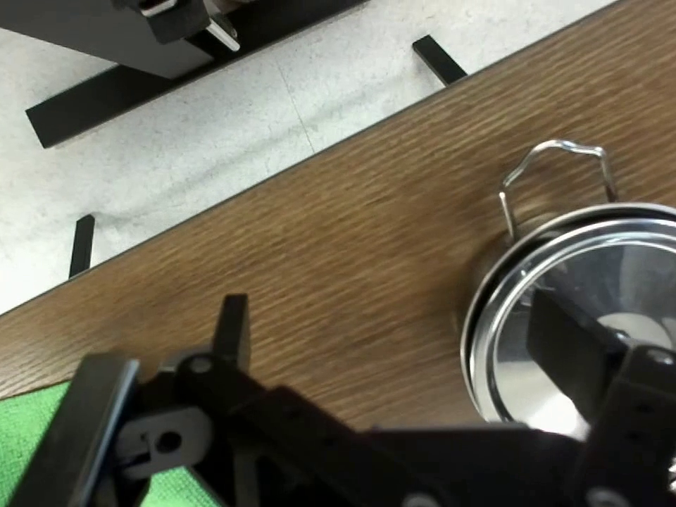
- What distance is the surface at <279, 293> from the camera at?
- Looks like 0.217 metres.
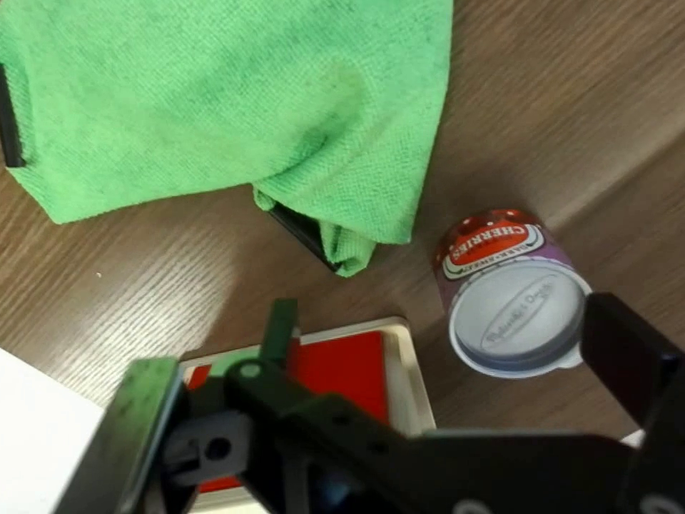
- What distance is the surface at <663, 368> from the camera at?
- Looks like 0.124 metres.
